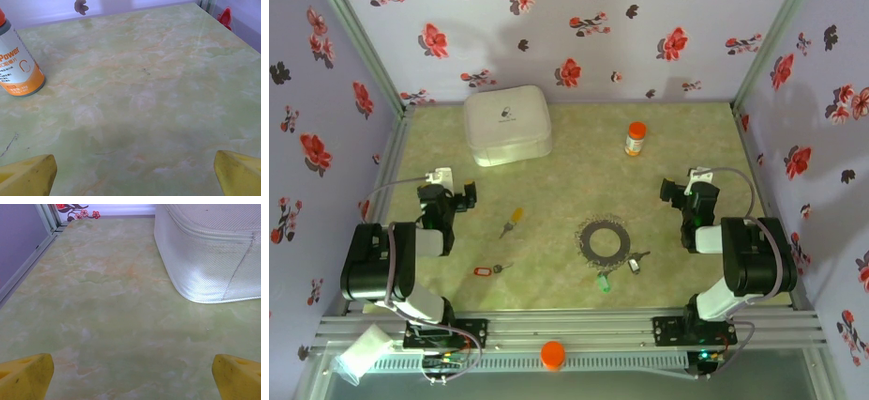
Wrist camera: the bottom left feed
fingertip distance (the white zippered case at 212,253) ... 121 millimeters
